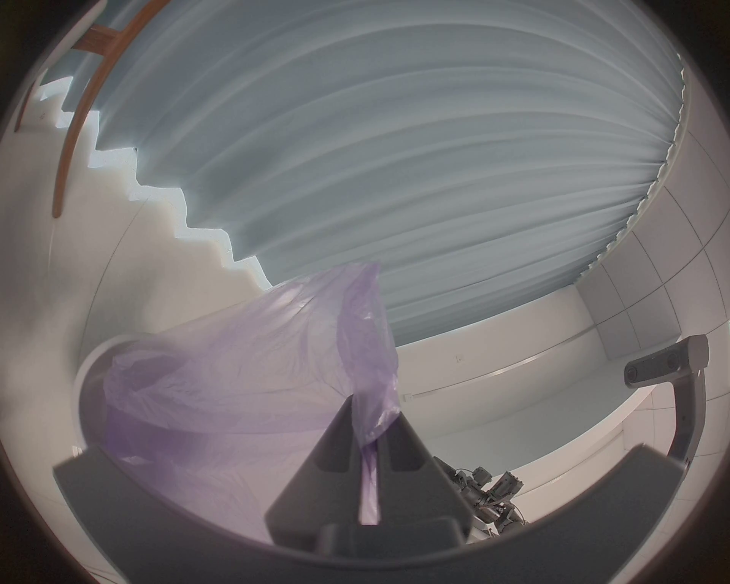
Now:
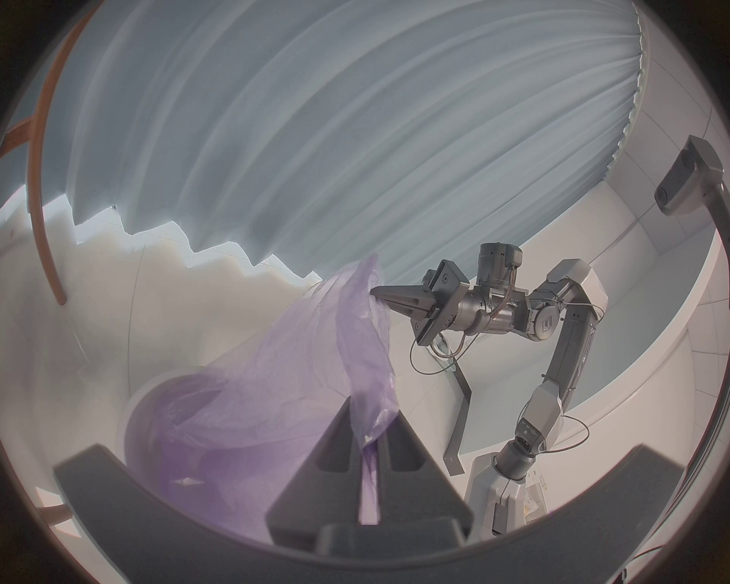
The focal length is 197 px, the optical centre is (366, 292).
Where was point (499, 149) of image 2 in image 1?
[482, 237]
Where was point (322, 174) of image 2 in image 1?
[326, 209]
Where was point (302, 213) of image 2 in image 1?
[296, 234]
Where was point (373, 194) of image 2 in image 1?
[361, 240]
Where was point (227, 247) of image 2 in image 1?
[218, 234]
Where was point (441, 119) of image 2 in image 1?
[442, 199]
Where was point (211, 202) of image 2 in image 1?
[223, 192]
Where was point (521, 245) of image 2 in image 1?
[476, 323]
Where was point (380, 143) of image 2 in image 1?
[384, 203]
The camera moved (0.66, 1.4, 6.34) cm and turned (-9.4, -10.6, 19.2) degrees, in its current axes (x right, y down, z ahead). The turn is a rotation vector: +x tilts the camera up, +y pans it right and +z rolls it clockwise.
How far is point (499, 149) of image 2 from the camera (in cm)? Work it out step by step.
In image 1: (482, 237)
Lens distortion: too large to triangulate
Depth by eye ≈ 56.3 cm
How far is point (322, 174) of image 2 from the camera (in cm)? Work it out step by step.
In image 1: (326, 209)
Lens distortion: too large to triangulate
Depth by eye ≈ 48.7 cm
